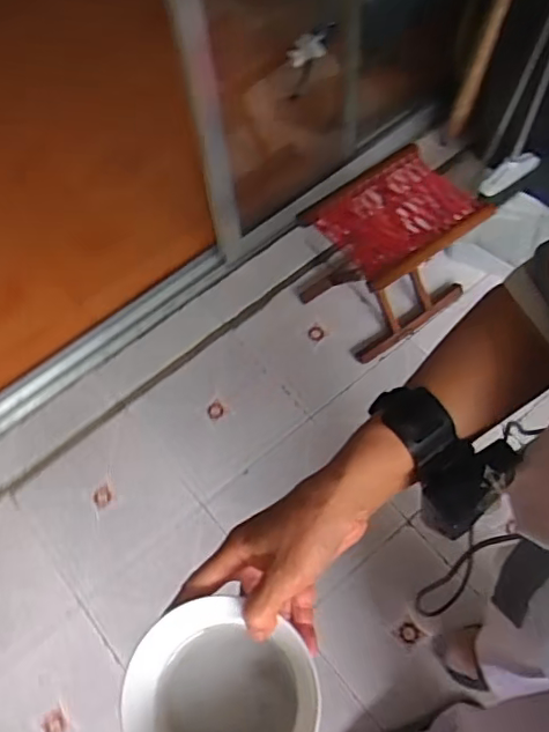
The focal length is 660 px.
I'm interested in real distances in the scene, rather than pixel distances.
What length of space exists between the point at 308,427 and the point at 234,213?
0.558 meters

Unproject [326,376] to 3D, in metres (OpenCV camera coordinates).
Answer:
(0.118, 0.023, 1.491)

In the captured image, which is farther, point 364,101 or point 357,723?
point 364,101

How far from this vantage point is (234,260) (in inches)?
62.48

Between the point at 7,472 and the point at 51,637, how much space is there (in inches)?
13.69

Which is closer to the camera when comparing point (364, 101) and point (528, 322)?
point (528, 322)

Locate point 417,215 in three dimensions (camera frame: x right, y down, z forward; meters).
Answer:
(0.290, -0.304, 1.333)

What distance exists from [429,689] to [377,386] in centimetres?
61.2

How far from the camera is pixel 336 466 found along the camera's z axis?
1.370 ft

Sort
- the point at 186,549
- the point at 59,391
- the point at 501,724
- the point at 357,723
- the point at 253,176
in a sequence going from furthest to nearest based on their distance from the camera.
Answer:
the point at 253,176, the point at 59,391, the point at 186,549, the point at 357,723, the point at 501,724

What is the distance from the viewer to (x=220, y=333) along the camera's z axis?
1.522m

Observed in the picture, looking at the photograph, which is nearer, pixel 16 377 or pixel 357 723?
pixel 357 723

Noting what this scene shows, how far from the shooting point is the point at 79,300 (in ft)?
5.100

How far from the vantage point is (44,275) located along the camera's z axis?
1576mm

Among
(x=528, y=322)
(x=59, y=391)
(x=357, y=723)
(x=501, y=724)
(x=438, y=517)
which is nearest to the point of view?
(x=438, y=517)

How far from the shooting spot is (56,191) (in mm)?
1696

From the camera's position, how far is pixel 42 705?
1214 millimetres

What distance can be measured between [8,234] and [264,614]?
147.2 cm

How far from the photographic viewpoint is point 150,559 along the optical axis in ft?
4.302

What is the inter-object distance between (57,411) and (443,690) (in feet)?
3.164

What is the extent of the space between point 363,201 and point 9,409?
88.4cm

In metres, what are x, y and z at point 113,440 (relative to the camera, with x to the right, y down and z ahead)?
(-0.348, 0.160, 1.427)

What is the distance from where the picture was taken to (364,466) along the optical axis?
41.3 cm
